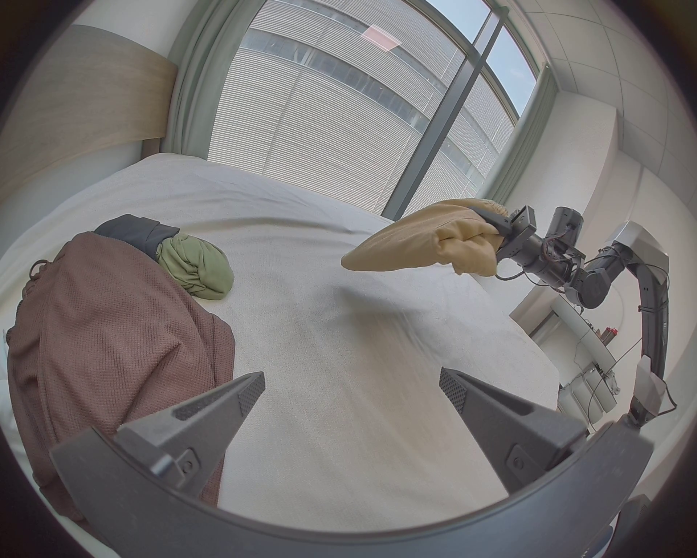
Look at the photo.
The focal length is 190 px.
From where this photo was taken, how far away is pixel column 297, row 109? Tell me briefly.
About 32.9 inches from the camera.

the depth at pixel column 191, row 262? Tell me briefly.
About 8.4 inches from the camera.

Pixel column 449, row 183 is how far from the camera? Tell me briefly.
Close to 55.6 inches.

What's the range from the camera to pixel column 400, row 442? Tell me briefly.
Around 7.2 inches.

Would you say pixel column 322, row 112 or pixel column 332, row 277 is farther from the camera? Answer in a sentence.
The farther one is pixel column 322, row 112.

Give me the range from the camera to pixel column 384, row 284. Tell me briefly.
19.0 inches or so.

